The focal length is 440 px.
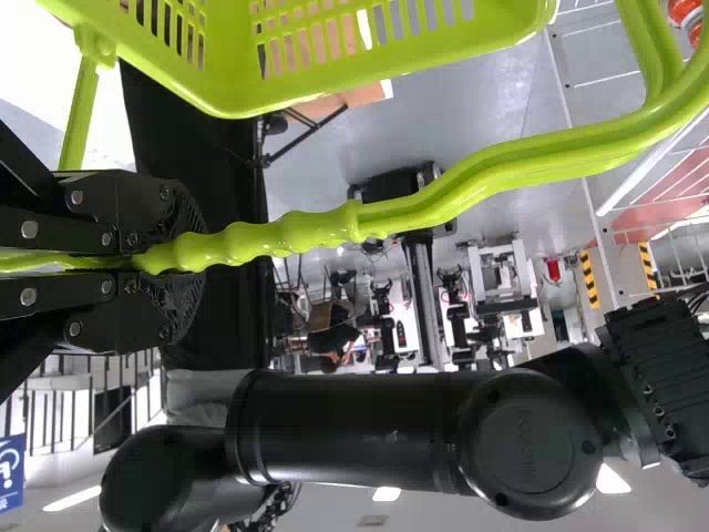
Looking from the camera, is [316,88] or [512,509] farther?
[316,88]

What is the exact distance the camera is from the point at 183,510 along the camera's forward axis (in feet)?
0.94

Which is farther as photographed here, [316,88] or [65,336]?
[316,88]

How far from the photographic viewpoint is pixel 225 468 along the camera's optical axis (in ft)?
1.01

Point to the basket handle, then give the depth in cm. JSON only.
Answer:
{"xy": [299, 235], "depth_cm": 14.7}

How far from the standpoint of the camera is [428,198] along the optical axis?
14.3 centimetres

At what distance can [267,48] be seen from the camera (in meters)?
0.33

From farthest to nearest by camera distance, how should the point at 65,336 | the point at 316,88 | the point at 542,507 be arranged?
the point at 316,88, the point at 542,507, the point at 65,336

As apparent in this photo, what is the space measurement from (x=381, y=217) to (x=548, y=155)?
0.187 feet

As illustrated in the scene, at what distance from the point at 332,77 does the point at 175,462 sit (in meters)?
0.30

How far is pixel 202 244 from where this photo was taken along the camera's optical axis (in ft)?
0.50

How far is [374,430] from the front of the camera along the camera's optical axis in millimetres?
270

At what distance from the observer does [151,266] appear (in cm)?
15.6

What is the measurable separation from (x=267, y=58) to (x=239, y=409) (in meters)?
0.26

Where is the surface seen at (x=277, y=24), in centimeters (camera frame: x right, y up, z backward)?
(-5.8, 18.0, -32.7)

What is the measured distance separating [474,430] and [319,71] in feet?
0.88

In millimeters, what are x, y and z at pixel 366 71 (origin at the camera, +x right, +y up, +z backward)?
(9, 138, -315)

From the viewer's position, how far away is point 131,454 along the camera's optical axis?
0.30 metres
